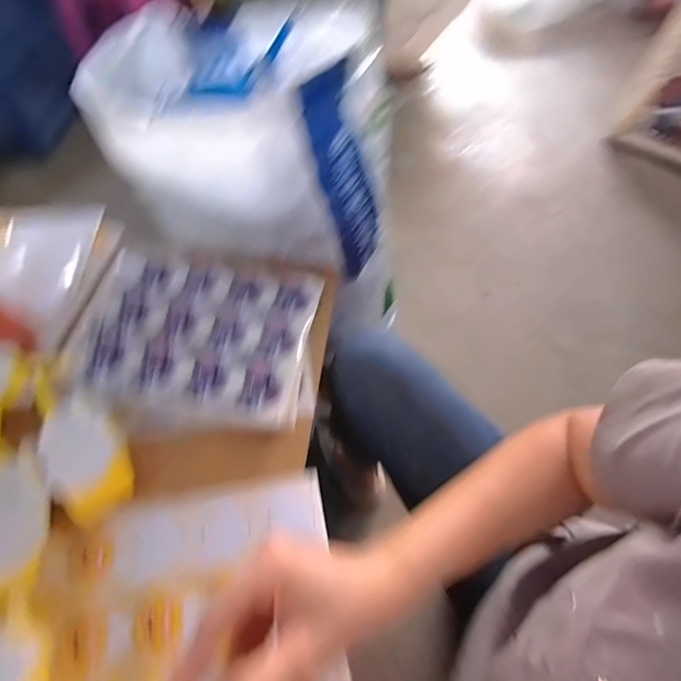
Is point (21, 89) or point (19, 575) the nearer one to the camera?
point (19, 575)

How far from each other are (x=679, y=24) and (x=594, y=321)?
1164mm

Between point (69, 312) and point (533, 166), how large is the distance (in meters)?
1.369

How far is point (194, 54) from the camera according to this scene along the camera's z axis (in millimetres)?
504

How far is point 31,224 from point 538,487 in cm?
70.6

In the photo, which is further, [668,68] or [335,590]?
[668,68]

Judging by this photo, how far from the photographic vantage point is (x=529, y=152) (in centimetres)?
128.5

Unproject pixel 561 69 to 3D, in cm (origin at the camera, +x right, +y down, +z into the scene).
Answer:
(83.6, -102.9, 150.9)

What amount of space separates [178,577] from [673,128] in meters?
1.917

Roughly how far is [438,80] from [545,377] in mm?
1329

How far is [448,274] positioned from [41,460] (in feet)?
3.502

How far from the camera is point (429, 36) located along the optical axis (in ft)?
5.820

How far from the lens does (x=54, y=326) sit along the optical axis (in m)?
0.453

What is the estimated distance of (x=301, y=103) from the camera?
347 mm

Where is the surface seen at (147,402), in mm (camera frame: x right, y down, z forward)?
(-204, 65, 408)

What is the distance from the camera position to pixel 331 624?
222 millimetres

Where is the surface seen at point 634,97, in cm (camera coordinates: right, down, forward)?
(109.3, -90.7, 148.9)

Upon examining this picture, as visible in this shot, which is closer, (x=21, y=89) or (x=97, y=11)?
(x=97, y=11)

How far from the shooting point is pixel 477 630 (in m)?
0.373

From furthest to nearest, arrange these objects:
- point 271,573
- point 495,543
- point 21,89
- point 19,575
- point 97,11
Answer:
point 21,89 → point 97,11 → point 19,575 → point 495,543 → point 271,573

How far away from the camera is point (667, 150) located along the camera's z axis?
1372 millimetres

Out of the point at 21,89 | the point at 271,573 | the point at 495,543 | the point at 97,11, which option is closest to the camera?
the point at 271,573

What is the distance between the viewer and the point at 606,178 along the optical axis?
1.640m
